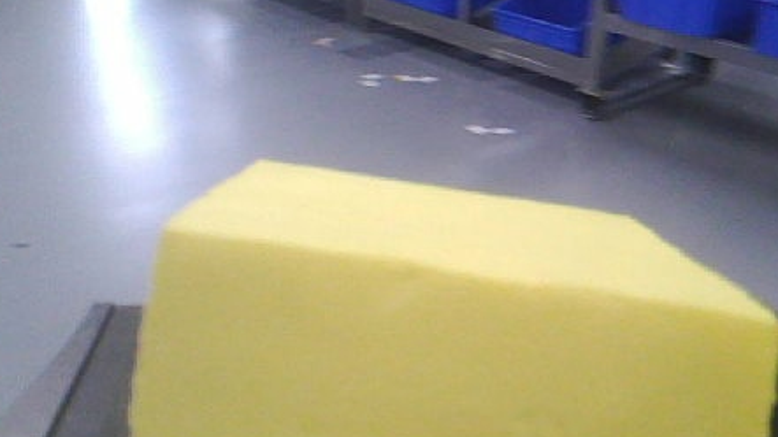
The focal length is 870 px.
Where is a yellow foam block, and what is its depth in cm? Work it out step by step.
Location: (439, 378)
Endpoints: (137, 360), (770, 428)
Apparent size = sqrt((770 - 137)**2 + (428 - 360)**2) = 637 px
True size ~ 6.0 cm
Depth = focal length * true size / apparent size = 870 * 6.0 / 637 = 8.2 cm
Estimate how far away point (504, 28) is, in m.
2.99
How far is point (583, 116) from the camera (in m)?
2.87
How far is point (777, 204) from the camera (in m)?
2.36
